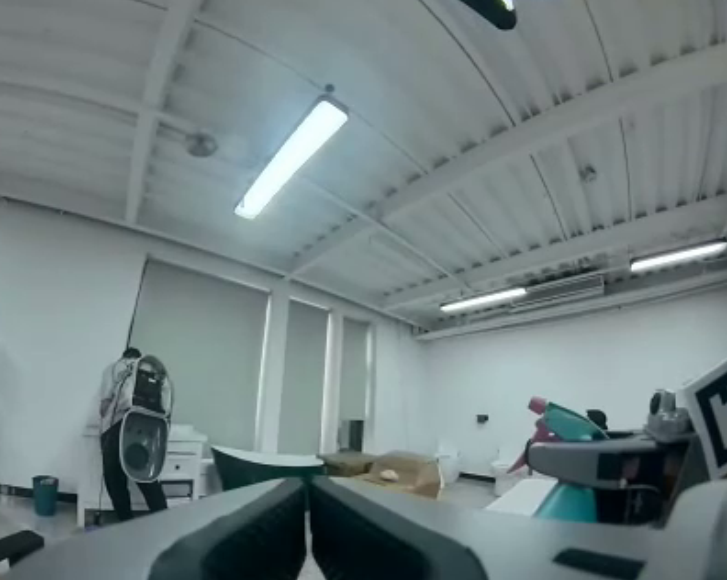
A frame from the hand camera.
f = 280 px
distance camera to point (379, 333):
179.9 in
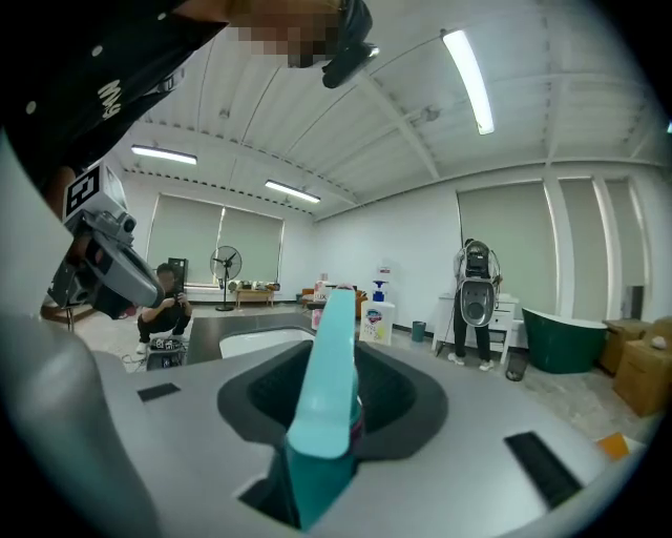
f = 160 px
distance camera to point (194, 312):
99.4 in
